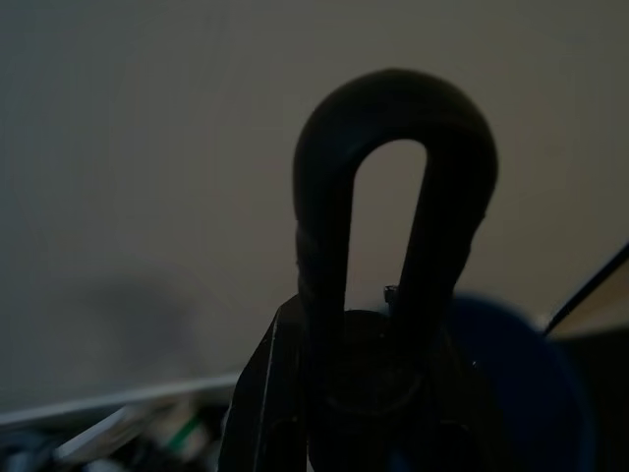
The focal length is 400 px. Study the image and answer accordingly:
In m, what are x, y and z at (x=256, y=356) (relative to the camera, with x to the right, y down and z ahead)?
(-0.011, 0.023, 0.075)

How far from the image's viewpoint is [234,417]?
0.064 metres

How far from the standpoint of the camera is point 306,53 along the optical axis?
0.260 metres

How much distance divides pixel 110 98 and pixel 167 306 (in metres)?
0.242

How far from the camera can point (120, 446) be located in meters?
0.612

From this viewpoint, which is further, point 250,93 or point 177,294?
point 177,294

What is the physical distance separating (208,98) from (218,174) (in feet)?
0.212

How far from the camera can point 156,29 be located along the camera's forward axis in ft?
0.762

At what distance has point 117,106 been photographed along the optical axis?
10.35 inches

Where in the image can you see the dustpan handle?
(393,226)

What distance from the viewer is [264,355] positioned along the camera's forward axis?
0.074 m

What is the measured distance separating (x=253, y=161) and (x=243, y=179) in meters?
0.019

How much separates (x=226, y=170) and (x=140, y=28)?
0.376 feet

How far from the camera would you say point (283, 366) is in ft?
0.232

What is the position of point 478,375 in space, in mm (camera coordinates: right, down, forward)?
(30, 26, 73)

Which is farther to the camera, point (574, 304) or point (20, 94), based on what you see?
point (574, 304)

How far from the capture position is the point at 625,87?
33.0cm

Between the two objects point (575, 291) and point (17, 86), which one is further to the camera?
point (575, 291)
